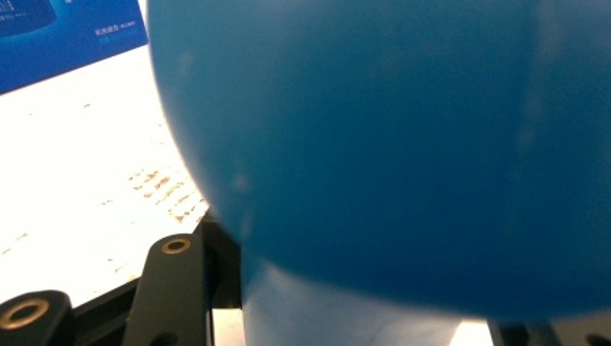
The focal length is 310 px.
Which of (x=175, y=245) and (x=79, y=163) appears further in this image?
(x=79, y=163)

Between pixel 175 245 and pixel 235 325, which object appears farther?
pixel 235 325

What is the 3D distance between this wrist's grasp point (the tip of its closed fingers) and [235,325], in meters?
0.088

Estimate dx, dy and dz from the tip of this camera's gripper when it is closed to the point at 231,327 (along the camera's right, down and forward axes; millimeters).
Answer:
(-44, 68, 37)

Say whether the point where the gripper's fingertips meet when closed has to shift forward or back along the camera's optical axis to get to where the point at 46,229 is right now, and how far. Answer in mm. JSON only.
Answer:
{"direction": "forward", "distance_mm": 73}

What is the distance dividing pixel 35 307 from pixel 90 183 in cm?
17.6

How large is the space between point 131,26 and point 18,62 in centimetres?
11.8

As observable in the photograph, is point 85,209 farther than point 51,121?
No

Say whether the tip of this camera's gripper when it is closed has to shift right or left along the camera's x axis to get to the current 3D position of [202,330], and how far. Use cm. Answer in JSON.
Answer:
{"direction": "left", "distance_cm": 2.8}

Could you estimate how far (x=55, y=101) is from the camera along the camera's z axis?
0.941 ft

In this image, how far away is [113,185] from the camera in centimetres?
21.3

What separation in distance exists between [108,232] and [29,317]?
0.138 metres

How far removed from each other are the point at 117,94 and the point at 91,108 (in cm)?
2.9

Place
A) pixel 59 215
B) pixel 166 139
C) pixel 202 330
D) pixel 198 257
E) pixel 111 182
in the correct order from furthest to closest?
pixel 166 139, pixel 111 182, pixel 59 215, pixel 198 257, pixel 202 330

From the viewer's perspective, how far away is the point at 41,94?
0.965 ft

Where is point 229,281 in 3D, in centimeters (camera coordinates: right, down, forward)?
(-2.2, 3.2, 9.2)

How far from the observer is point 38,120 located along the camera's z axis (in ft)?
0.866

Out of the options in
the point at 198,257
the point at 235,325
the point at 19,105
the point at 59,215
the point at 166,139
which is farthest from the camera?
the point at 19,105

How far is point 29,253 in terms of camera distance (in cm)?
17.4

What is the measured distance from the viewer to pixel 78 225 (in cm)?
18.8

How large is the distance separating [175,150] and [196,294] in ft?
0.648

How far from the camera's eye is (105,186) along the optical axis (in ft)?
0.695

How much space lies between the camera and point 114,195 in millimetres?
206

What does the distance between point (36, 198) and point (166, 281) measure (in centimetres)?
19.6

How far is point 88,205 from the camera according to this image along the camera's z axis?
0.200m

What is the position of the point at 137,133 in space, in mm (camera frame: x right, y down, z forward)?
(-137, -32, 256)

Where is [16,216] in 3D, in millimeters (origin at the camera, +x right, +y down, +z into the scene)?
(-177, 27, 191)
